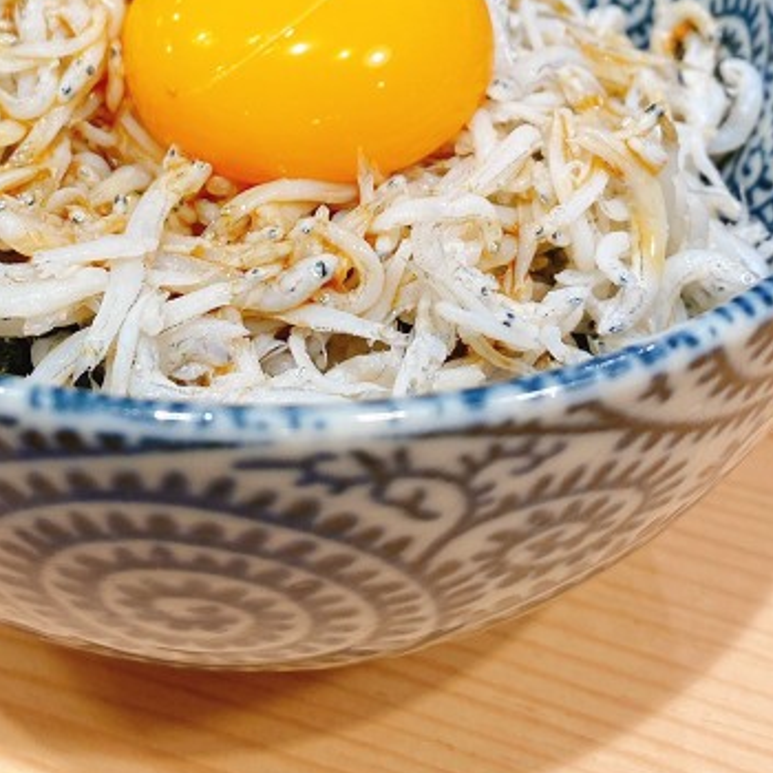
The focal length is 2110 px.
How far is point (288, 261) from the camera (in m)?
0.213
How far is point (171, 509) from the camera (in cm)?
16.6
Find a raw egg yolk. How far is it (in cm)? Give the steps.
Position in the image: (308, 40)
Edge pixels: (126, 58), (489, 27)
Size in the image = sqrt((489 - 126)^2 + (58 - 27)^2) = 364 px
Actual size: about 3.9 cm
Depth = focal length * actual size / size in the image = 2110 * 3.9 / 364 = 22.6 cm
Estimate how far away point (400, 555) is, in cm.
17.0
